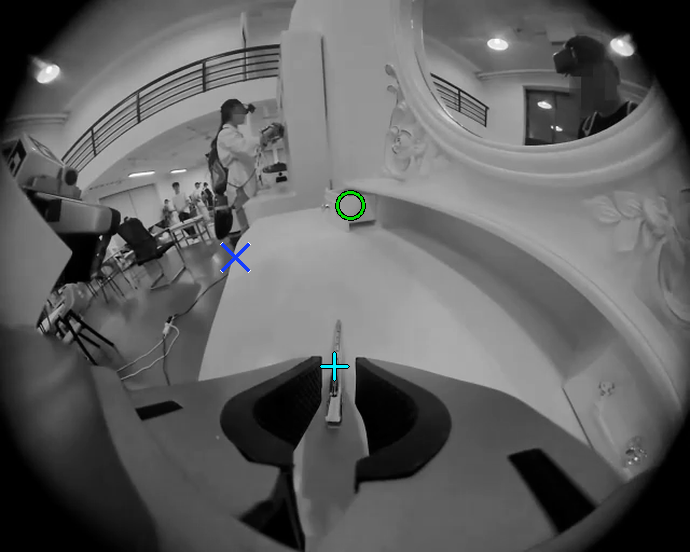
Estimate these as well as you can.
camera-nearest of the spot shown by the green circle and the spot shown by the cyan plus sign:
the spot shown by the cyan plus sign
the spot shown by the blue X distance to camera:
29 cm
